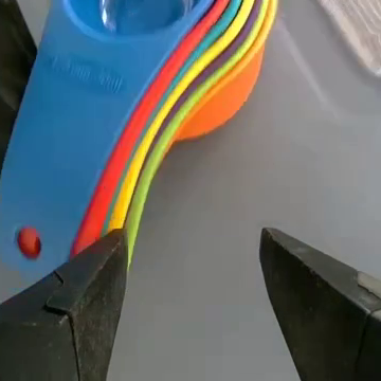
Looking through the camera, the measuring cups near <152, 118> is about 4in away.
